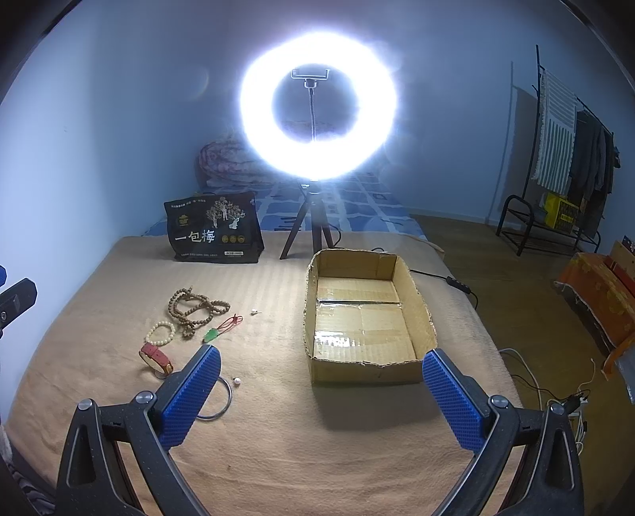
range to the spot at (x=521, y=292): 1025 millimeters
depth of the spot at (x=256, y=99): 350 millimeters
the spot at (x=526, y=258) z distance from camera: 1335 millimeters
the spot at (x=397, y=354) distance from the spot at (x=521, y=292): 1225 millimeters
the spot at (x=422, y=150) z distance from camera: 1533 millimeters
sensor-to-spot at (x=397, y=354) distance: 342 millimeters
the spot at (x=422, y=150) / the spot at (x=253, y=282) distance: 1674 millimeters
